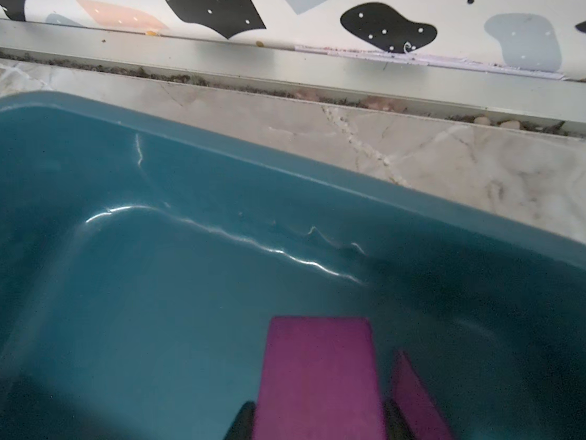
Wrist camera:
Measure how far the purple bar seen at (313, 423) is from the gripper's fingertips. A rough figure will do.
2 cm.
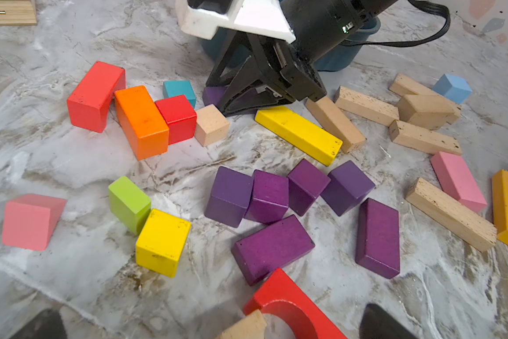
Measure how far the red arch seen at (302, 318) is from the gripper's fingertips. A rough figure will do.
12 cm.
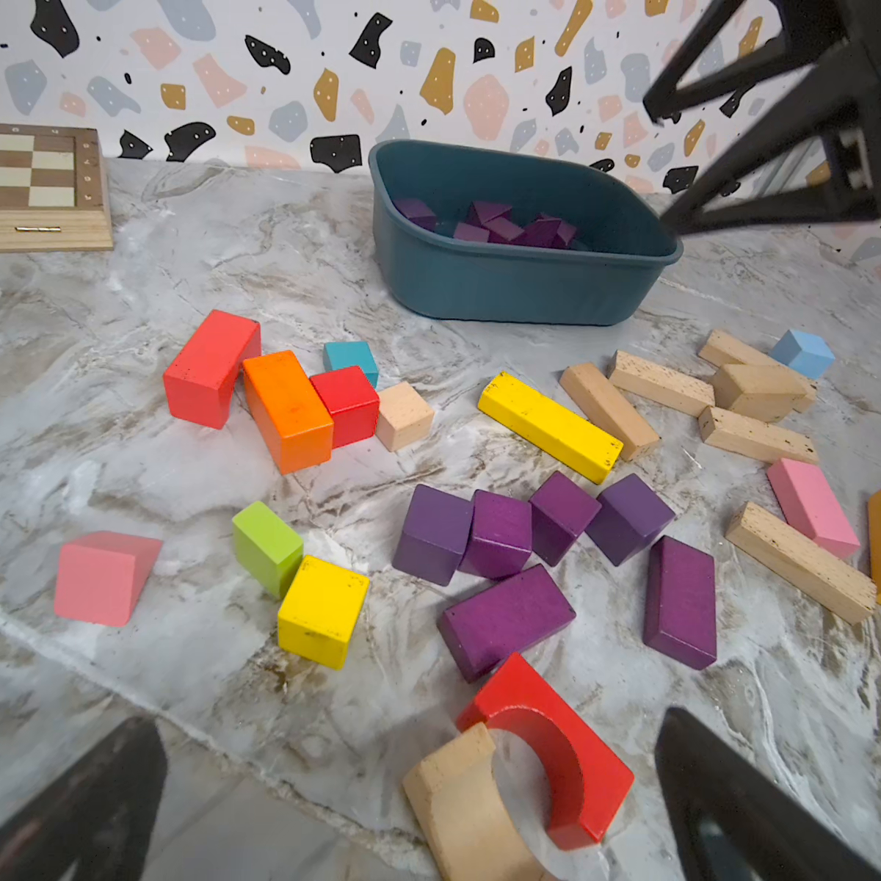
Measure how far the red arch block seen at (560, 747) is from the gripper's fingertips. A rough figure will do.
12 cm.
